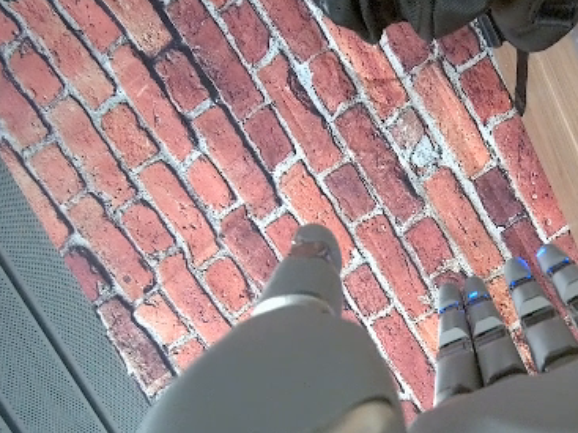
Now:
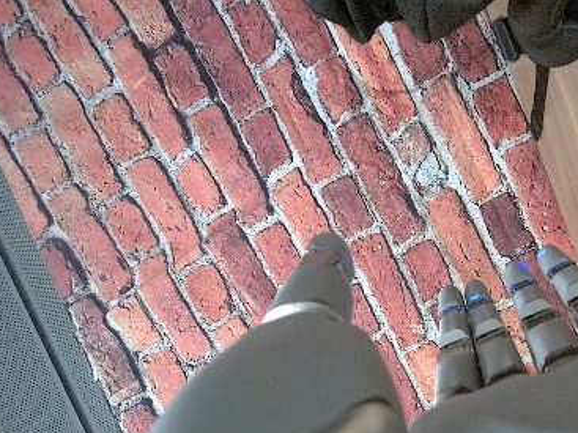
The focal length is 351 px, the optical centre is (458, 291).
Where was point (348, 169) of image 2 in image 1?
[349, 157]
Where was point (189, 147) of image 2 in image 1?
[196, 148]
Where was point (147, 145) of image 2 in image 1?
[155, 150]
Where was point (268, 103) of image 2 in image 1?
[267, 100]
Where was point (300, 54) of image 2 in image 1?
[293, 51]
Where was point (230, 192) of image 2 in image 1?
[239, 188]
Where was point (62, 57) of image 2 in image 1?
[64, 71]
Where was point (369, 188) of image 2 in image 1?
[369, 173]
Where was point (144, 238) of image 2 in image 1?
[161, 238]
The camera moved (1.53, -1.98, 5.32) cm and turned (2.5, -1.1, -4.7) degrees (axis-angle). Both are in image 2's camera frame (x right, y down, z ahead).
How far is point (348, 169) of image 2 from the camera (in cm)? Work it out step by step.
In image 1: (349, 157)
Lens distortion: small, but non-square pixels can throw off triangulation
Depth by eye ~ 55.5 cm
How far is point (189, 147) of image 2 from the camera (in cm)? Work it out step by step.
In image 1: (196, 148)
Lens distortion: small, but non-square pixels can throw off triangulation
Depth by eye ~ 56.7 cm
